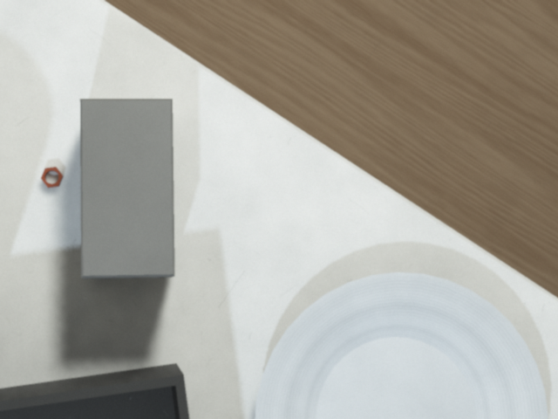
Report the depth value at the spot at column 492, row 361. 554 mm
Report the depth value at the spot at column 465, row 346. 556 mm
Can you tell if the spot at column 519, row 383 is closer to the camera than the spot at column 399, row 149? yes
